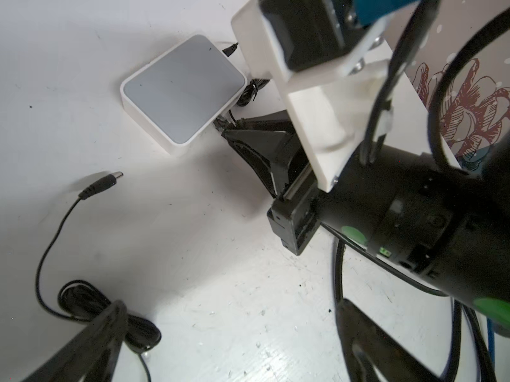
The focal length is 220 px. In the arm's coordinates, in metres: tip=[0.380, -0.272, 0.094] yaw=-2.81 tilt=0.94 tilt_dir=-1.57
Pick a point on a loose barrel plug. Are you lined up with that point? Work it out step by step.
Loose barrel plug: pixel (105, 182)
Going straight down, the gripper lands at: (185, 299)
Gap right in the image ≈ -0.067 m
Gap up in the image ≈ 0.075 m
Image right, in the arm's axes = (cos(yaw), sin(yaw)) = (cos(-2.81), sin(-2.81)) = (-0.946, -0.326)
Image up, in the arm's axes = (-sin(yaw), cos(yaw)) = (0.326, -0.946)
Move = gap right · image right + gap up · image up = -0.067 · (-0.946, -0.326) + 0.075 · (0.326, -0.946) = (0.088, -0.049) m
New position = tip + move = (0.380, -0.272) + (0.088, -0.049) = (0.468, -0.321) m
Distance to move = √(0.088² + (-0.049)²) = 0.101 m
Lined up (within 0.02 m)? 0.101 ≥ 0.02, so no
